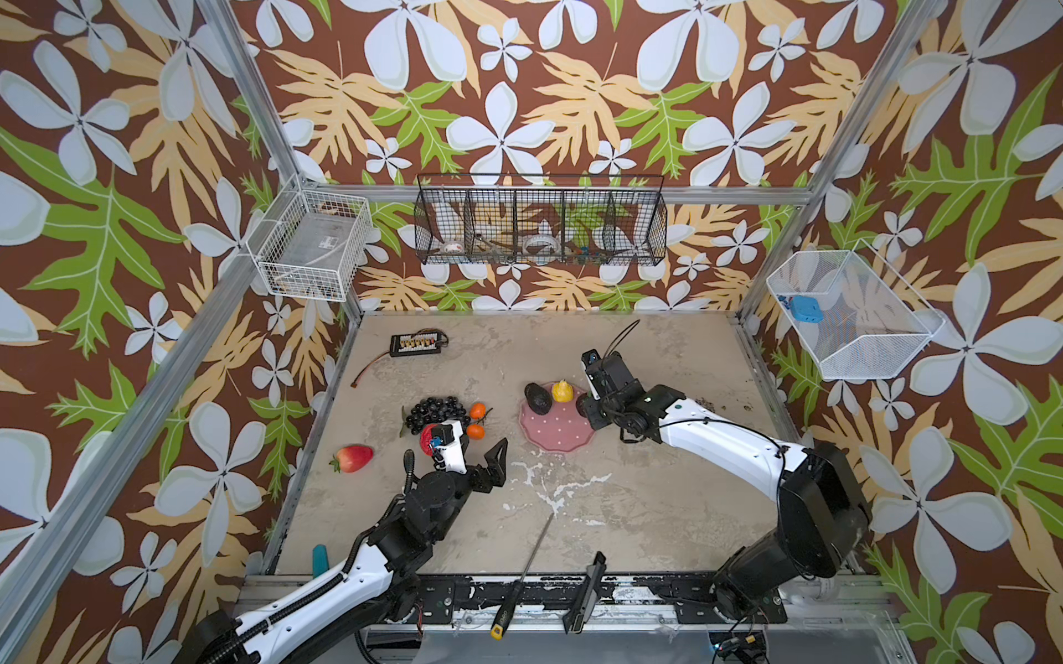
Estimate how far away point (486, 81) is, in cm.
77.9
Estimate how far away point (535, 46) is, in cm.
73.3
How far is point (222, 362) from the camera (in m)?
0.713
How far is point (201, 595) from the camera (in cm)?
67.2
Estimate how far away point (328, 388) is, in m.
1.108
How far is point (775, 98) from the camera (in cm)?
80.6
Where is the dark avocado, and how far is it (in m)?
(540, 401), 0.964 m
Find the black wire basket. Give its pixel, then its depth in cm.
(483, 219), 98.7 cm
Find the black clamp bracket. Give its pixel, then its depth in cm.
(573, 622), 71.6 cm
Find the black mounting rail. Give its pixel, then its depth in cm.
(540, 598), 76.4 cm
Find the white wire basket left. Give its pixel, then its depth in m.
(309, 244), 0.863 m
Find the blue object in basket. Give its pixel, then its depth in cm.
(806, 309), 87.5 cm
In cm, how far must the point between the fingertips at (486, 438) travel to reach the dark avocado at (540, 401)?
20.5
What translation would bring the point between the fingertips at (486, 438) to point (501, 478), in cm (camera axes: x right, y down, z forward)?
3.6, 5.6, -7.8
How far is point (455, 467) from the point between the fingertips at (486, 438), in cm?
11.2
